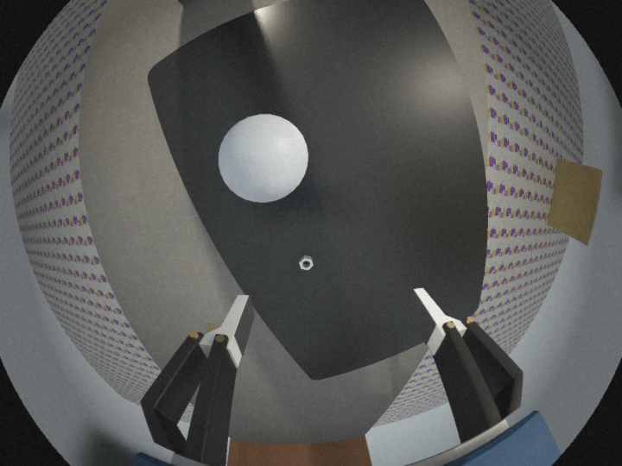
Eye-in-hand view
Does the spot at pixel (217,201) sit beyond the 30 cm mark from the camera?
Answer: Nope
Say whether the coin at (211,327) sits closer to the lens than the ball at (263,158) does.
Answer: Nope
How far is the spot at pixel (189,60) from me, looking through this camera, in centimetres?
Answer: 13.1 cm
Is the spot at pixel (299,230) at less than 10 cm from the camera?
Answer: Nope
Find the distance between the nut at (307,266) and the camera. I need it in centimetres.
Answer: 21.4 cm
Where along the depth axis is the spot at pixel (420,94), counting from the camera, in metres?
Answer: 0.159 m
